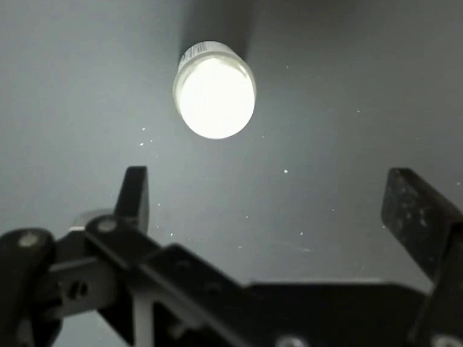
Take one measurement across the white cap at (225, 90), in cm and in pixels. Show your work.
True span ~ 4.5 cm
Opposite edges: (173, 90), (255, 90)
Span in the image = 255 - 173 = 82 px
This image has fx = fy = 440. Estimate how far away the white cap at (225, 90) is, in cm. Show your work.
Distance = focal length * true span / span in the image = 440 * 4.5 / 82 = 24.1 cm
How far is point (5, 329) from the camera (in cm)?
8.0
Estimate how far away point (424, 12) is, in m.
0.33
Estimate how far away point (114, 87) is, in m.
0.35
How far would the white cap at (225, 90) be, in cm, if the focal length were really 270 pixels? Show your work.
Distance = focal length * true span / span in the image = 270 * 4.5 / 82 = 14.8 cm
